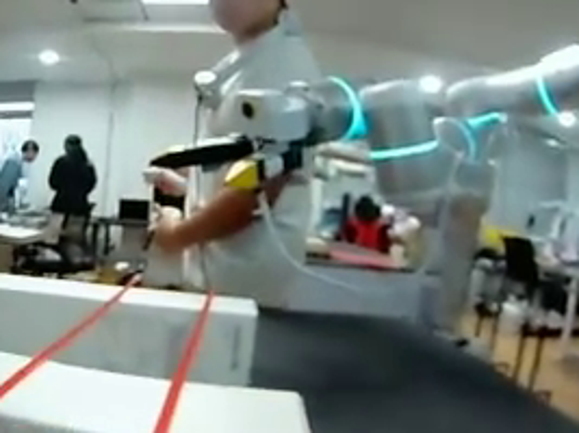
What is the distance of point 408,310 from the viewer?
186.4 cm

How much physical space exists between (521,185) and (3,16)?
5.787 metres

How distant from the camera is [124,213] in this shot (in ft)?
14.622

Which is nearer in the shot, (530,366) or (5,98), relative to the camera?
(530,366)

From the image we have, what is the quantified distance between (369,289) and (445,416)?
4.509 feet

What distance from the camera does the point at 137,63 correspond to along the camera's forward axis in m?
4.514

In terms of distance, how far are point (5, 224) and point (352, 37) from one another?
11.012 feet

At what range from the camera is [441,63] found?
178.32 inches

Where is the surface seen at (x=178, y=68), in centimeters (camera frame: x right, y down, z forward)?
(-113.2, -163.1, 471.9)

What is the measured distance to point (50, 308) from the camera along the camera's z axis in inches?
13.32

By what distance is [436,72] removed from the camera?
14.998 ft

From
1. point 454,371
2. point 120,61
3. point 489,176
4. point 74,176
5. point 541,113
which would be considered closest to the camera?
point 454,371

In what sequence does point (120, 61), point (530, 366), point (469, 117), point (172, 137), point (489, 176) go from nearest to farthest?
point (469, 117) < point (489, 176) < point (530, 366) < point (120, 61) < point (172, 137)

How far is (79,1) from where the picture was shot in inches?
123.98

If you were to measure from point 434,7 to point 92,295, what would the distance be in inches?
145.57

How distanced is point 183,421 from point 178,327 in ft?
0.668

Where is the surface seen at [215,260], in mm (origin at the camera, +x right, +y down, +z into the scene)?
(-155, 94, 962)

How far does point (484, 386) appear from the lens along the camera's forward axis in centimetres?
54.7

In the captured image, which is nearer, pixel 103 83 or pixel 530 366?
pixel 530 366

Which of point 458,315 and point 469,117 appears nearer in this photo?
point 469,117

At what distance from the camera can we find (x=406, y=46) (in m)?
4.163

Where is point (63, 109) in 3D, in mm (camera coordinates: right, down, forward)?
(-2525, -1293, 4740)

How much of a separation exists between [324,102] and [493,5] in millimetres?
3269
